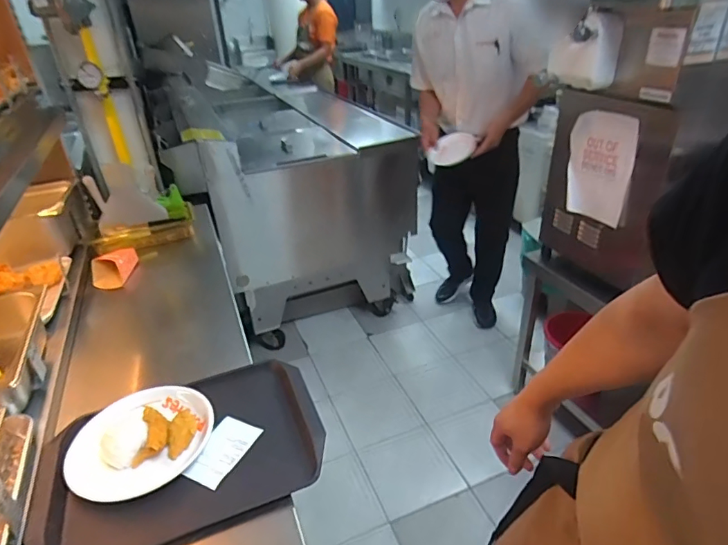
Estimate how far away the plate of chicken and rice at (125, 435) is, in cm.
76.8
